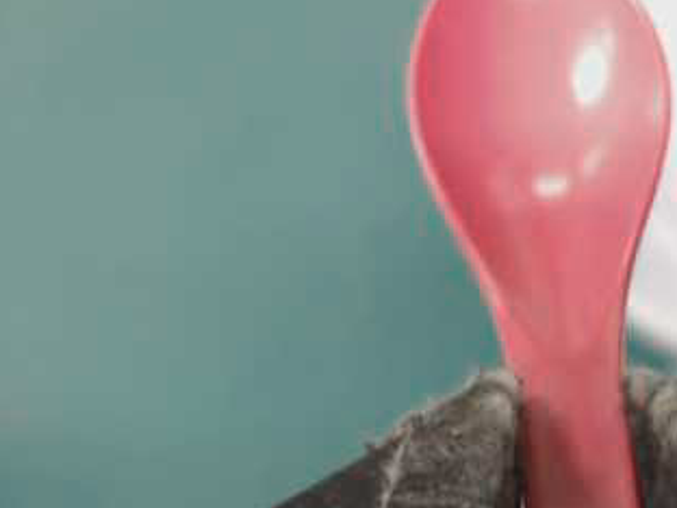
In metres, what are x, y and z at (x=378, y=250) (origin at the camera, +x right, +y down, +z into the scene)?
(0.011, -0.001, 0.372)

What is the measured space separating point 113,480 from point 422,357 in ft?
0.27

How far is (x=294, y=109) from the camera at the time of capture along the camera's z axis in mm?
408

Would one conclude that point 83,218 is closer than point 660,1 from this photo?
No

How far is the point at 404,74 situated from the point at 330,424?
116 millimetres

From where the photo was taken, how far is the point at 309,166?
394mm

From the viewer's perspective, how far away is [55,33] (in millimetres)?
444

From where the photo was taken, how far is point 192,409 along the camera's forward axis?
13.90 inches

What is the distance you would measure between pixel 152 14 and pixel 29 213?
3.13 inches

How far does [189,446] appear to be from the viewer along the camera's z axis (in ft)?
1.14

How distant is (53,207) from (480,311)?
12.6 centimetres

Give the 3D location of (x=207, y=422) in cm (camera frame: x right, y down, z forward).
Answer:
(-3.2, 4.1, 35.0)

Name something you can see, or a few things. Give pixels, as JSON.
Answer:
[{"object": "glossy spoon", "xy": [545, 209]}]

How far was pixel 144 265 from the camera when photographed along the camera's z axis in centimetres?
38.3

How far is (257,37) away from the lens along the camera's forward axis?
42.8 centimetres

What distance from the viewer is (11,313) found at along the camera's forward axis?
0.38 meters
